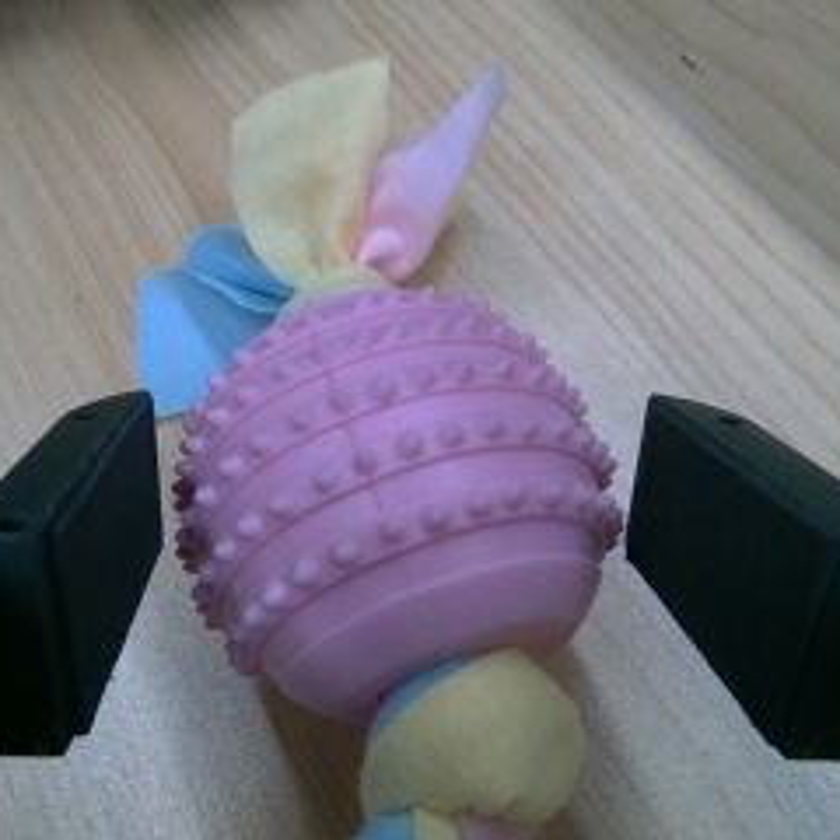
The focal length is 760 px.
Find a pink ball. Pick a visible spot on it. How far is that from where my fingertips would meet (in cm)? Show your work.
Where the fingertips would meet: at (394, 478), depth ≈ 11.2 cm
Pink ball: at (400, 512), depth ≈ 7.5 cm
Forward = object depth - fingertip depth = 7.5 - 11.2 = -3.7 cm
Right of the fingertips ≈ -0.2 cm
Down from the fingertips ≈ 0.1 cm
Straight-line distance = √(forward² + right² + down²) = √((-3.7)² + (-0.2)² + 0.1²) = 3.7 cm
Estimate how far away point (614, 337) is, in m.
0.148
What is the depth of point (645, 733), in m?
0.115
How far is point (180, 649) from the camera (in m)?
0.129
